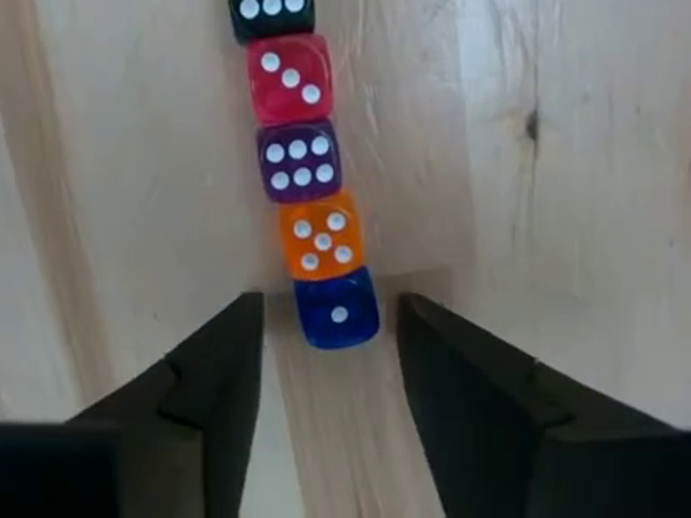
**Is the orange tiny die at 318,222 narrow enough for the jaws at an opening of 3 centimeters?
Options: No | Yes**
Yes

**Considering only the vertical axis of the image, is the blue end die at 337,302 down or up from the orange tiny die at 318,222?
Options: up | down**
down

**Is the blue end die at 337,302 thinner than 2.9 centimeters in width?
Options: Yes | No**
Yes

